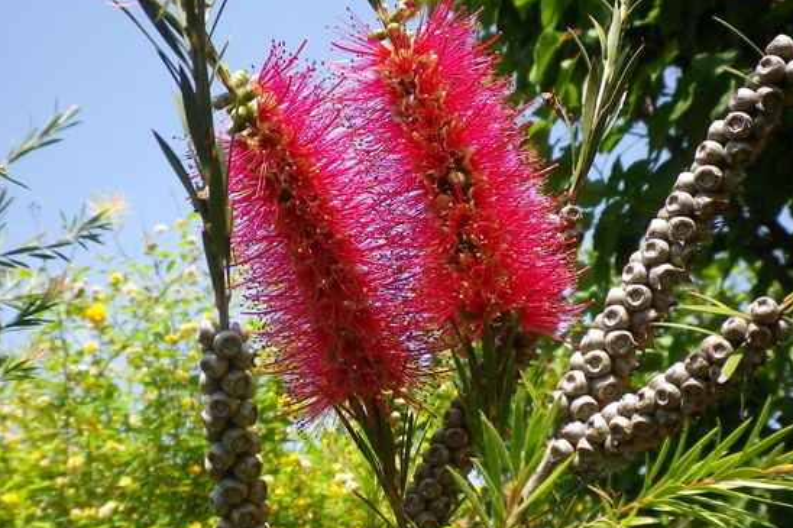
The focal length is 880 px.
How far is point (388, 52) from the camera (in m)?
0.25
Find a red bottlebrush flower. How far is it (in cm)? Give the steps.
Pixel: (316, 249)
Opposite edges: (266, 61), (356, 402)
Span in pixels = sqrt((356 - 266)**2 + (402 - 61)**2) = 353 px
True span ~ 9.4 cm
Distance from the camera = focal length * true span / span in pixels = 880 * 9.4 / 353 = 23.4 cm
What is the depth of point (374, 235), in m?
0.24
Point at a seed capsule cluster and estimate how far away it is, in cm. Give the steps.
Pixel: (659, 278)
Opposite edges: (589, 469), (789, 39)
Span in pixels = sqrt((789 - 589)**2 + (469 - 39)**2) = 474 px
True span ~ 11.0 cm
Distance from the camera = focal length * true span / span in pixels = 880 * 11.0 / 474 = 20.4 cm
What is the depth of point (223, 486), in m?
0.18
